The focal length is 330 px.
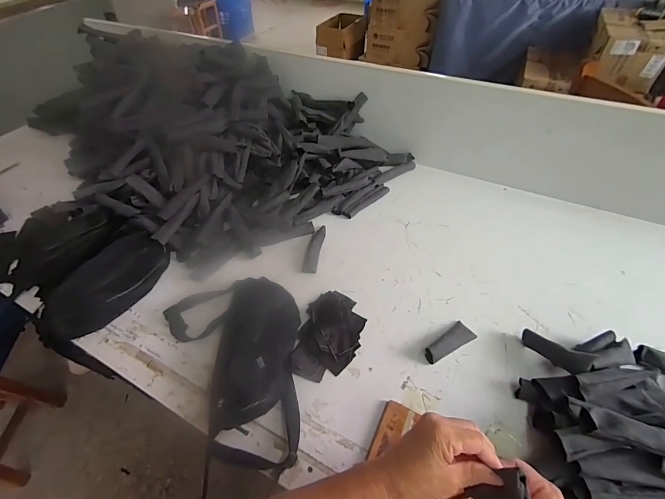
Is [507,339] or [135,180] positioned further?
[135,180]

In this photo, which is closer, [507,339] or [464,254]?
[507,339]

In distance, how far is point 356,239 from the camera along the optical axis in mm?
805

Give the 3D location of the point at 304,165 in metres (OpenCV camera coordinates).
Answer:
(-0.079, -0.231, 0.906)

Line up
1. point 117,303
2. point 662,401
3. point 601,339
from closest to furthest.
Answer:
1. point 662,401
2. point 601,339
3. point 117,303

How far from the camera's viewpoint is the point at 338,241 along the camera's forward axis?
0.80m

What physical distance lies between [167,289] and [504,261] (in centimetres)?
73.4

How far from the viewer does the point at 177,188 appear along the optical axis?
2.557ft

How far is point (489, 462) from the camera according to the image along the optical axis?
315 millimetres

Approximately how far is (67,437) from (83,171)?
1018mm

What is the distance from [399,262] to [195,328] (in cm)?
45.9

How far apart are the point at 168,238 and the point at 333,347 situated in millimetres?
465

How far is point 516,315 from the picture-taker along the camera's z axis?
2.193 ft

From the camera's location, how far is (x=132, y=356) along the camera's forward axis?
0.61m

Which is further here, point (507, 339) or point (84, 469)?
point (84, 469)

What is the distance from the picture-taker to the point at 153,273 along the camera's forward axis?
2.343 ft

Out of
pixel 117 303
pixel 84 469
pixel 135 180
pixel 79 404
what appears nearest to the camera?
pixel 117 303

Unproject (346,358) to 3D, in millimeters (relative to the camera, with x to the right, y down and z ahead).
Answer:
(25, 200, 603)

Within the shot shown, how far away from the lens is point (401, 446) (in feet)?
1.04

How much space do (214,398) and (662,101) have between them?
1.55m

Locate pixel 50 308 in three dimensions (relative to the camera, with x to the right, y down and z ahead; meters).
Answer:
(-0.545, 0.114, 0.605)

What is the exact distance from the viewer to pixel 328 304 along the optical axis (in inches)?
26.55

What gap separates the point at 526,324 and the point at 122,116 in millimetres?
1042
